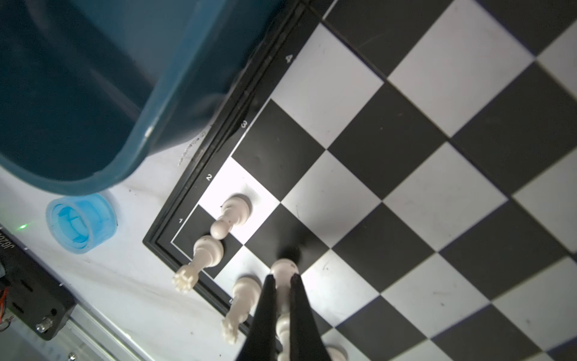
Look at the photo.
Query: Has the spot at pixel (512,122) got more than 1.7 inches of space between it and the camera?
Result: Yes
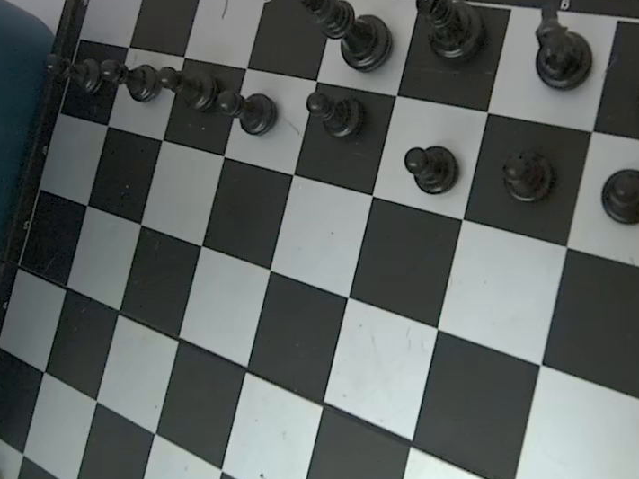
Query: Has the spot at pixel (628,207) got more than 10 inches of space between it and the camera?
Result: No
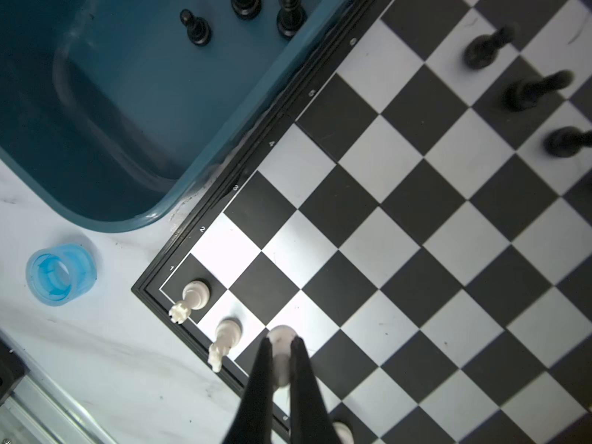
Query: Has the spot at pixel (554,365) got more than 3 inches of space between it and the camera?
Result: Yes
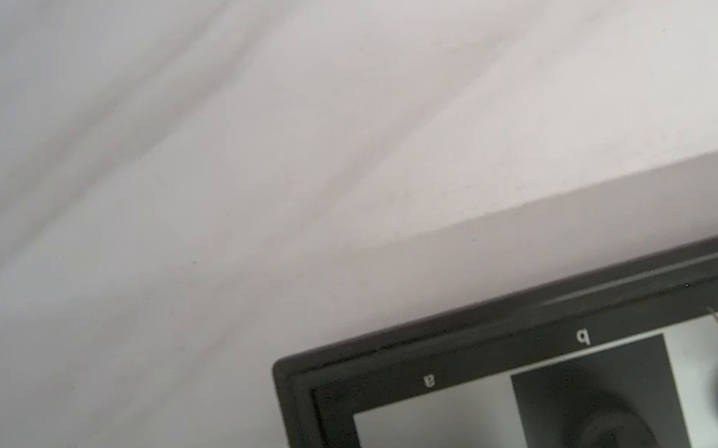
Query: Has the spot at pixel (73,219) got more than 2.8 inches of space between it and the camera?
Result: Yes
